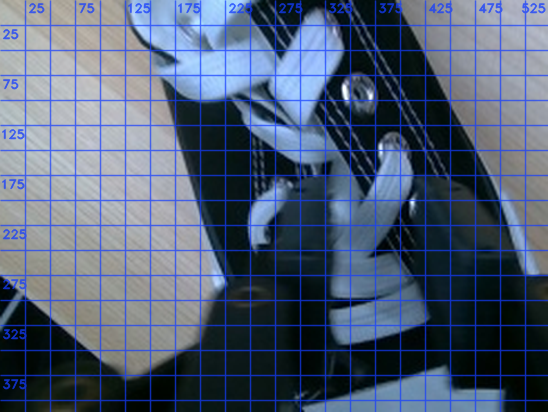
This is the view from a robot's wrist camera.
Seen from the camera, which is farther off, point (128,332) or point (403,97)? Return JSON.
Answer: {"estimate": "point (128,332)"}
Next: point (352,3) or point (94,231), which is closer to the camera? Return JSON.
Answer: {"estimate": "point (352,3)"}
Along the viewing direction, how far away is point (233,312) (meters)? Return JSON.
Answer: {"estimate_m": 0.068}
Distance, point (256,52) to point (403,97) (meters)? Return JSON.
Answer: {"estimate_m": 0.037}
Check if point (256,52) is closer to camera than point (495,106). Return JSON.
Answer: {"estimate": true}
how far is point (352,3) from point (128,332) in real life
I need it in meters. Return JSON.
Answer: {"estimate_m": 0.141}
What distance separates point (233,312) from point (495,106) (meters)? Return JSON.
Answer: {"estimate_m": 0.131}
